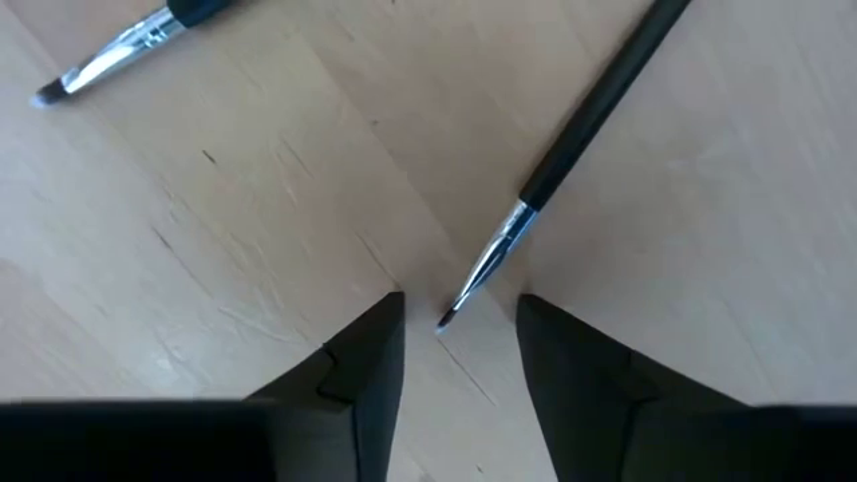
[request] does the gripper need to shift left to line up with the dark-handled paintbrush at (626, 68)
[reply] no
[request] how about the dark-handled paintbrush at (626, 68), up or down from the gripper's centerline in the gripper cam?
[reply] up
